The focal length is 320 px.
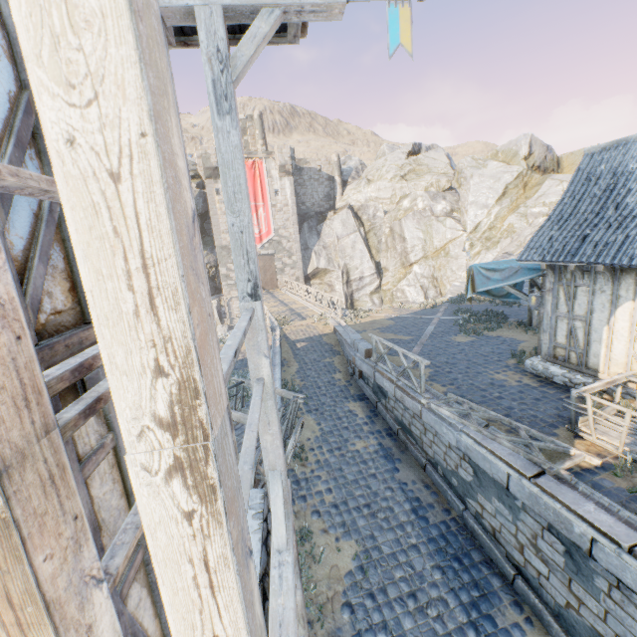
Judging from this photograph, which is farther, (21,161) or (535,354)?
(535,354)

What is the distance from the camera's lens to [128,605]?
208 cm

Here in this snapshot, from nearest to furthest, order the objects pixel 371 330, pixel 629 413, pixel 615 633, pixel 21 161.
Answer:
pixel 21 161 < pixel 615 633 < pixel 629 413 < pixel 371 330

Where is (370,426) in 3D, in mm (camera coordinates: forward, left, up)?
(10531, -1728, -3571)

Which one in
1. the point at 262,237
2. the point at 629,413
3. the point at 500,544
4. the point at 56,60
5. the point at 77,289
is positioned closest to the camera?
the point at 56,60

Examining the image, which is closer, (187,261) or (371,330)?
(187,261)

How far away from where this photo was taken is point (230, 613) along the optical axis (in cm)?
111

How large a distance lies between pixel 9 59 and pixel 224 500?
93.5 inches

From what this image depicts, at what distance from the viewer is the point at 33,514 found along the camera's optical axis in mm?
1008

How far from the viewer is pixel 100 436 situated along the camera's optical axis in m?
1.99

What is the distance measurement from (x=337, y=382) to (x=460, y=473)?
6130 mm

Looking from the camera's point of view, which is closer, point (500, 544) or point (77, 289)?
point (77, 289)

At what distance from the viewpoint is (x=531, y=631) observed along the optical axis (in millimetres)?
5609

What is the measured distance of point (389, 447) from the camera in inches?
380

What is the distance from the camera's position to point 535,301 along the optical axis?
9875 mm

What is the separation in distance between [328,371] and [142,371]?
13058 millimetres

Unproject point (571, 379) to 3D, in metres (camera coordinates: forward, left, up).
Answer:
(8.65, -6.88, -1.66)

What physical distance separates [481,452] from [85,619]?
6.99 meters

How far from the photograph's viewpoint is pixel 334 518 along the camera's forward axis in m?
7.68

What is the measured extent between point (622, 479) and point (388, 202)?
1380 inches

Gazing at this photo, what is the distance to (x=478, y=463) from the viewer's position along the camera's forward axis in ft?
21.8

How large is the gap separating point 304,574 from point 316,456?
3.13m

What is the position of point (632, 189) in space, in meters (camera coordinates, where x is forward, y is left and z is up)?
(7.79, -7.68, 3.15)
